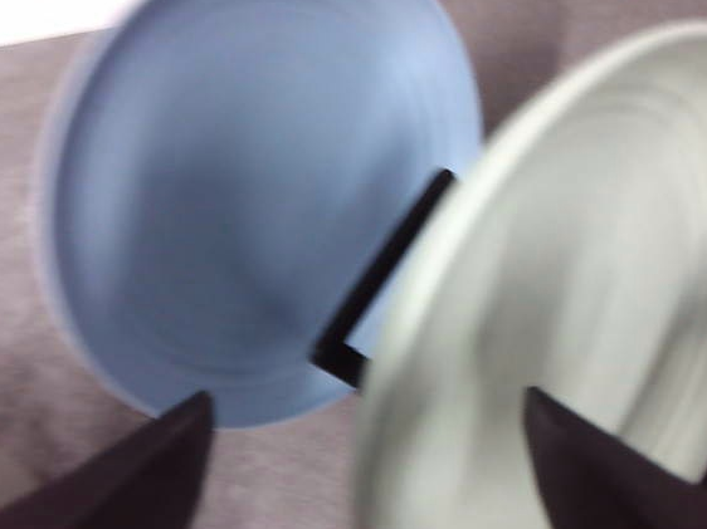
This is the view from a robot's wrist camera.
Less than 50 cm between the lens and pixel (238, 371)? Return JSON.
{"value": true}
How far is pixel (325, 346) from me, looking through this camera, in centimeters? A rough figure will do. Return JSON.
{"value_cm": 25}
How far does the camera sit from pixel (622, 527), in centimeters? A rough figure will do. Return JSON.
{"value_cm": 8}
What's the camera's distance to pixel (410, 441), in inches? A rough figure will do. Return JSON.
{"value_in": 5}
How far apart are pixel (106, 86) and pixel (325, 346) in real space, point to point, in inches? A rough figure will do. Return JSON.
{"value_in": 5}
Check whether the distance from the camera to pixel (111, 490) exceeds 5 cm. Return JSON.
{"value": true}
